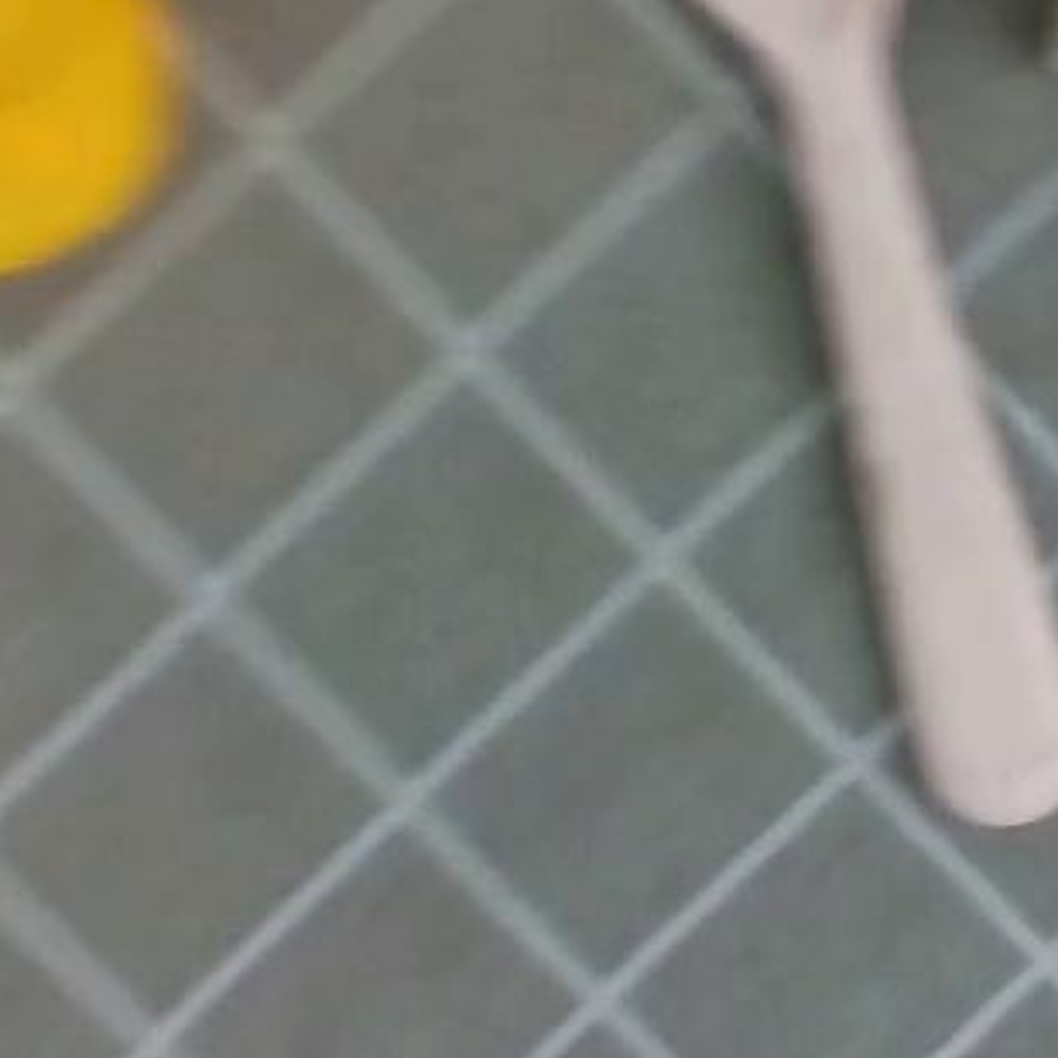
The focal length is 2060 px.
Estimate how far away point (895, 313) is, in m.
0.29
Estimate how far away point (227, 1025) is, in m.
0.30
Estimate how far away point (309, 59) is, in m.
0.29
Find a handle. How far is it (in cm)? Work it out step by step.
Position in the image: (974, 621)
Edge pixels: (831, 69), (1025, 822)
Apparent span = √((1025 - 831)² + (822 - 69)²) = 778 px
Physical span ≈ 10.8 cm
Depth = focal length · physical span / apparent span = 2060 · 10.8 / 778 = 28.6 cm
